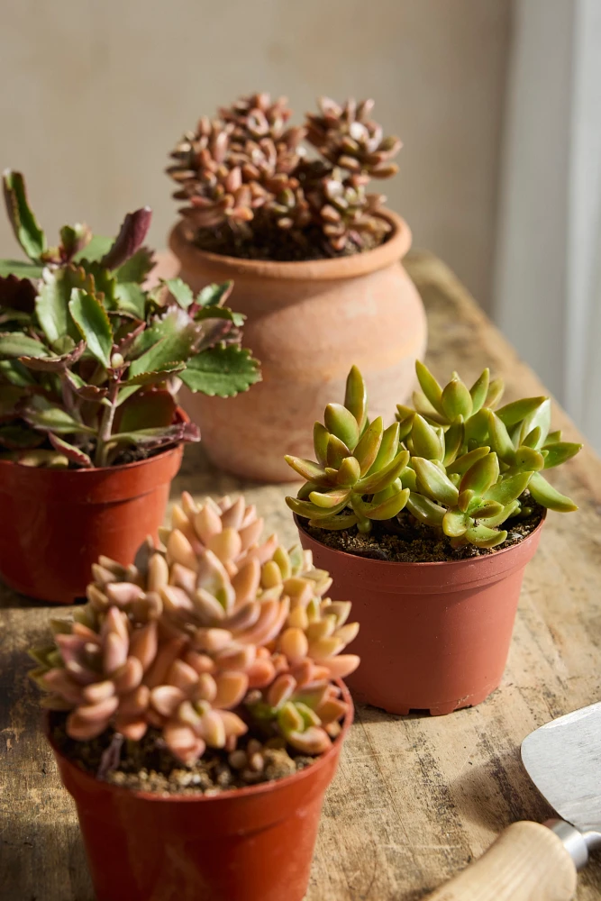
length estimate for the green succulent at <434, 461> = 4.8 inches.
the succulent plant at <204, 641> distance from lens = 20.7 inches.
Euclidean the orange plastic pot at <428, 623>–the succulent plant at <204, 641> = 6.2 inches.
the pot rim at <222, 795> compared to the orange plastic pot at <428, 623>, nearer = The pot rim.
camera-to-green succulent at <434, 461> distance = 25.7 inches.
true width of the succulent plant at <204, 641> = 4.5 inches.
